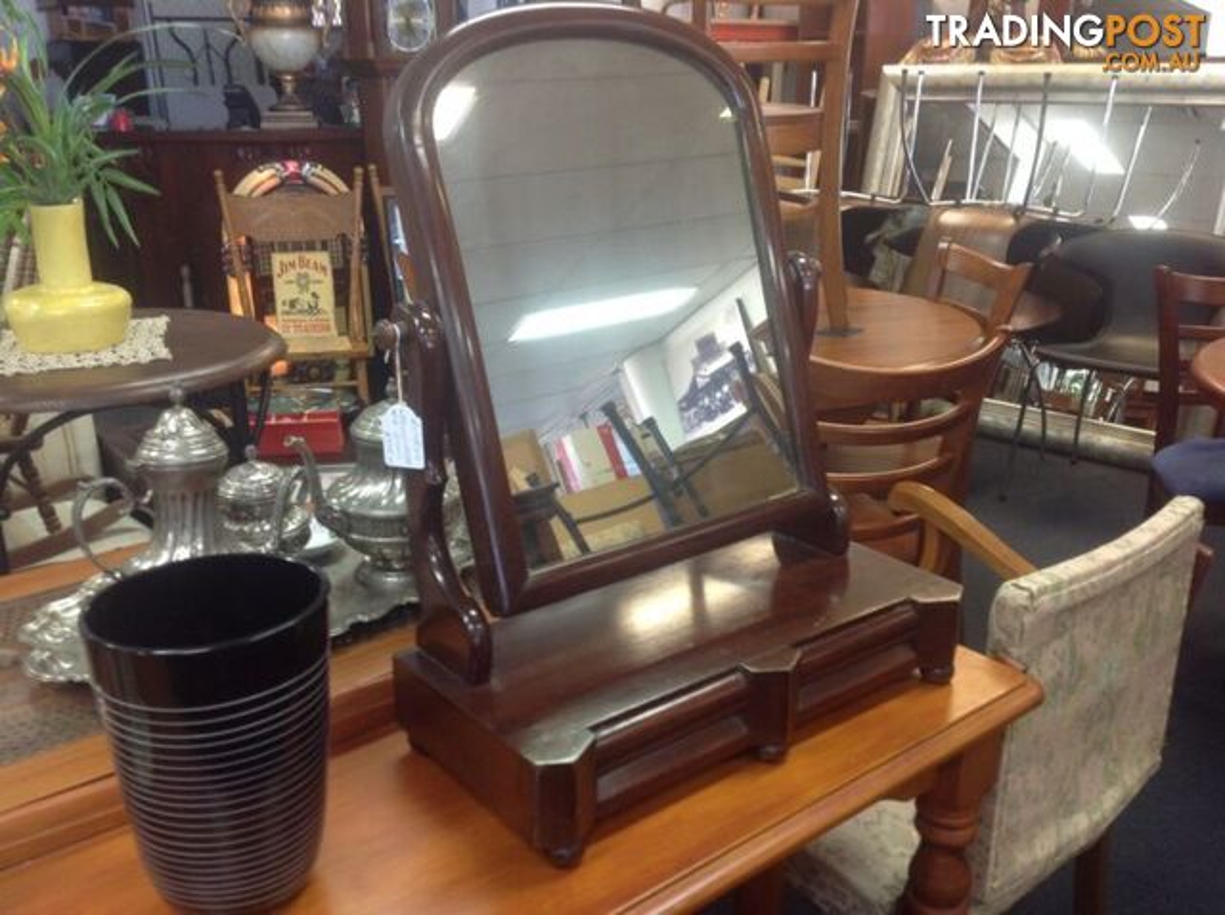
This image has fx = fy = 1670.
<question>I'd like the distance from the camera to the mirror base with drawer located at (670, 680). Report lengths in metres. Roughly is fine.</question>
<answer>1.6 m</answer>
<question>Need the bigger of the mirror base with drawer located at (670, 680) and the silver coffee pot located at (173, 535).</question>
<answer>The mirror base with drawer</answer>
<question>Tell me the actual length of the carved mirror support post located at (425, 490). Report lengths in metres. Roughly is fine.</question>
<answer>0.4 m</answer>
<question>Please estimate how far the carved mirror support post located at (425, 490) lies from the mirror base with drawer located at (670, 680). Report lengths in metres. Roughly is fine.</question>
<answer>0.3 m</answer>
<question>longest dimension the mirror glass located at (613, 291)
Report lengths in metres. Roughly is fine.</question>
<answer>0.5 m</answer>
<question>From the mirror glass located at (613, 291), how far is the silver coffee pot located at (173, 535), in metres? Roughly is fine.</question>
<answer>0.5 m</answer>
